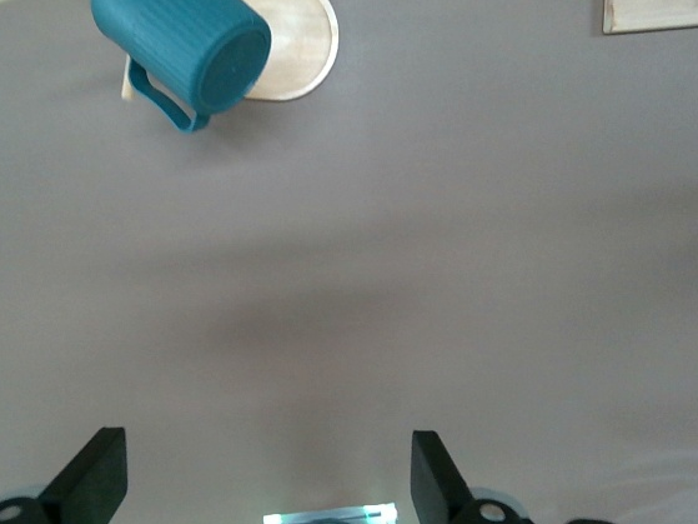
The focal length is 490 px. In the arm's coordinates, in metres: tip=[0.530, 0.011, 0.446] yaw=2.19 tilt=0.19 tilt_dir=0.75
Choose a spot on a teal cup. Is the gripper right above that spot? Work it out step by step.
Teal cup: at (189, 34)
Spot straight below the gripper: (283, 206)
Gap right in the picture ~ -0.049 m
Gap up in the picture ~ 0.155 m
Picture right, in the arm's axes = (cos(yaw), sin(yaw)) = (cos(2.19), sin(2.19)) = (-0.580, 0.814)
Picture up, in the arm's axes = (-sin(yaw), cos(yaw)) = (-0.814, -0.580)
Move = gap right * picture right + gap up * picture up = -0.049 * (-0.580, 0.814) + 0.155 * (-0.814, -0.580) = (-0.098, -0.130) m
Goal = tip + move = (0.530, 0.011) + (-0.098, -0.130) = (0.432, -0.119) m
Length of the move = sqrt((-0.098)**2 + (-0.130)**2) = 0.163 m
Lined up (within 0.02 m)? 0.163 >= 0.02, so no
